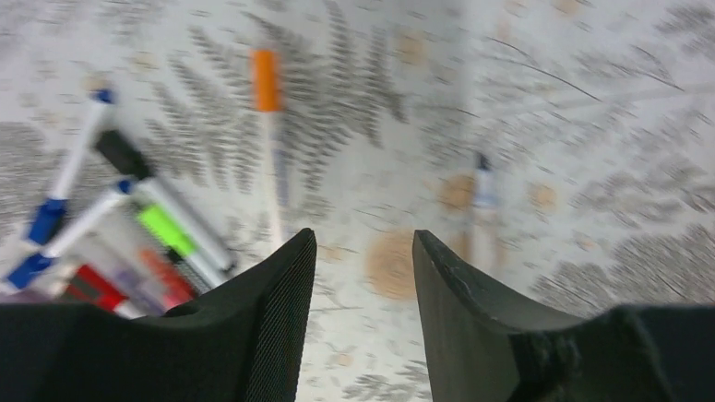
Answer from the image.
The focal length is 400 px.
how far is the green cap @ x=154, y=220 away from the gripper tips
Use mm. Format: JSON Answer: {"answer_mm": 142}
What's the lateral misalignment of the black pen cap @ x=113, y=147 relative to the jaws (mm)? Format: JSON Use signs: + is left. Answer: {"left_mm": 137}
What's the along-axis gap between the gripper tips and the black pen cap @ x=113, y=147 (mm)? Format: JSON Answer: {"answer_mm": 74}
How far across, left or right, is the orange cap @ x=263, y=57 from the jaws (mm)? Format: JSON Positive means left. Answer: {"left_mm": 52}
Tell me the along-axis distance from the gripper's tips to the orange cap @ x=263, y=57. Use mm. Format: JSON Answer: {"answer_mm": 100}
